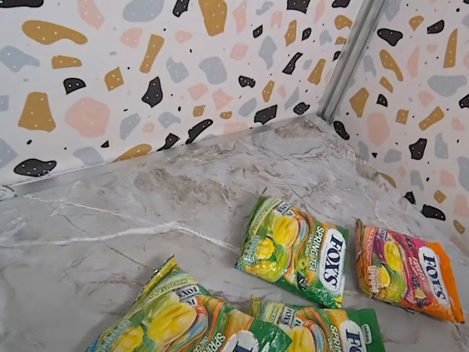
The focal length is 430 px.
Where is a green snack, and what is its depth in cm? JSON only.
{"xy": [293, 250], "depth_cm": 54.8}
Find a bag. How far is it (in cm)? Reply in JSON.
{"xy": [404, 266], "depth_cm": 59.4}
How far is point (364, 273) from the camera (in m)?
0.574
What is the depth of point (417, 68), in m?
0.761
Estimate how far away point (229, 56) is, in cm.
64.1
